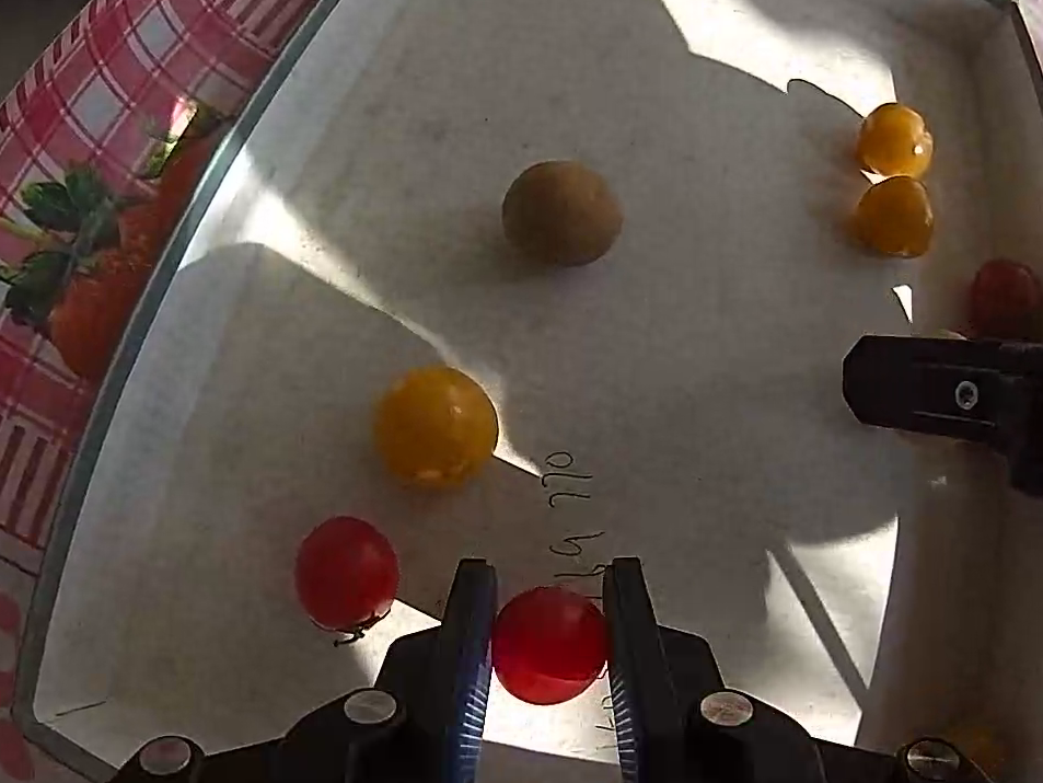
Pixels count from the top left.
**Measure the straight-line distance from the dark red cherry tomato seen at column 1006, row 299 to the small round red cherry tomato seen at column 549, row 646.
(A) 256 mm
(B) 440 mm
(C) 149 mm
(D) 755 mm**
C

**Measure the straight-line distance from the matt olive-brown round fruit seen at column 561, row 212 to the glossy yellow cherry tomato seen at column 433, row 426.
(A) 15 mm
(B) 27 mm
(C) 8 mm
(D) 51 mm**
D

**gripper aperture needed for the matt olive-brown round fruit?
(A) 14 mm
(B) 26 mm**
B

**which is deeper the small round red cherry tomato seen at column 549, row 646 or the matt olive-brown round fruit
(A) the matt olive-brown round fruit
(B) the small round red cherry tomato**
A

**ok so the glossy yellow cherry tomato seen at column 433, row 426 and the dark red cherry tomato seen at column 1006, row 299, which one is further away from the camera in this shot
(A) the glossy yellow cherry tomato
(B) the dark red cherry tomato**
B

